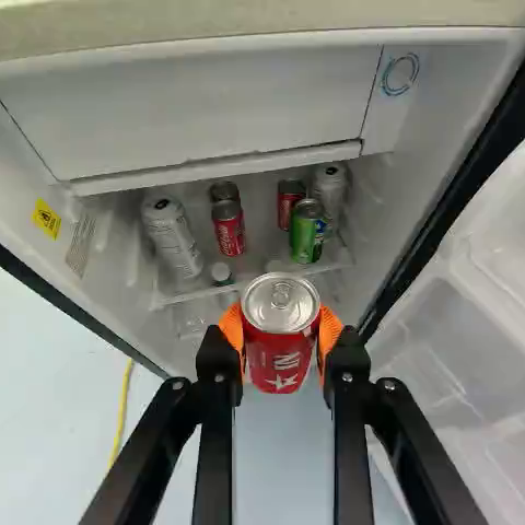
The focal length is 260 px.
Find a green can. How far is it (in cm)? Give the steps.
Position in the image: (306, 232)
Opposite edges: (307, 196), (307, 263)
Span in pixels = 263 − 196 = 67 px
True span ≈ 12.5 cm
Distance = focal length × true span ÷ span in pixels = 260 × 12.5 ÷ 67 = 48.5 cm
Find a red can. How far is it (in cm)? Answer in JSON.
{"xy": [281, 354], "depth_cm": 18.2}
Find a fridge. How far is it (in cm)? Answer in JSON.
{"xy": [196, 109], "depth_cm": 23.6}
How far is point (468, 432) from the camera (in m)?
0.299
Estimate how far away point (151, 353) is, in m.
0.447
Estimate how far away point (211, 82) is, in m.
0.220
